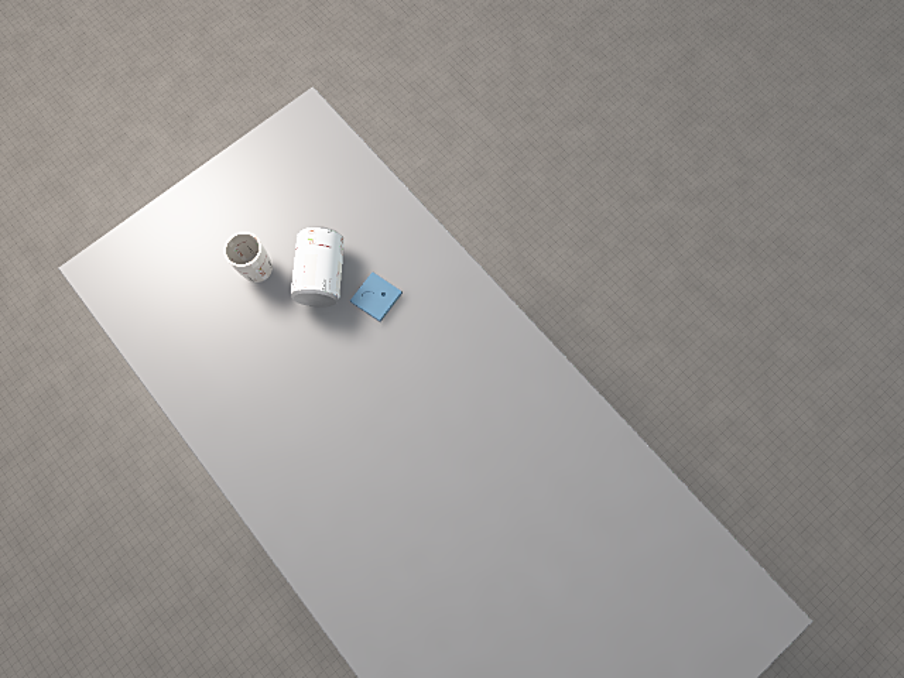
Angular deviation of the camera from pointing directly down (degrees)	17°
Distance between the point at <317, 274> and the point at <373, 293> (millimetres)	101 mm
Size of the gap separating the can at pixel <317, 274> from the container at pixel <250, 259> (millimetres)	44 mm
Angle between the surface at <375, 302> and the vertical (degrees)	83°
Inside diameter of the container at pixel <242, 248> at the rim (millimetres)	52 mm
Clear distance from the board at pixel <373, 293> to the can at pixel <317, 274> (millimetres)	19 mm
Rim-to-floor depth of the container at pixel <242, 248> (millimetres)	73 mm
